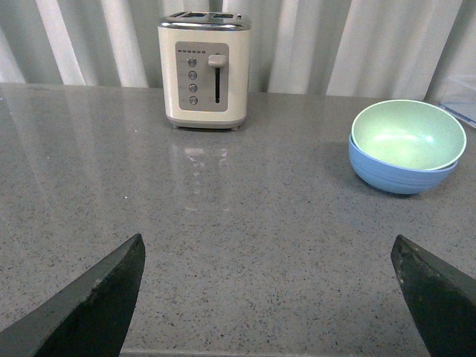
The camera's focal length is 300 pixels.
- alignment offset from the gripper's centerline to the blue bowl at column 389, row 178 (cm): right 17.5; down 10.5
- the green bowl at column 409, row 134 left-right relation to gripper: right
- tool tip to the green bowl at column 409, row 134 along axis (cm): 33.3
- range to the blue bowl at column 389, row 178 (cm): 35.8
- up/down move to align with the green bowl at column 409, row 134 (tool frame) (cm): down 8.5
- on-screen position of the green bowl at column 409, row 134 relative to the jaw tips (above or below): above
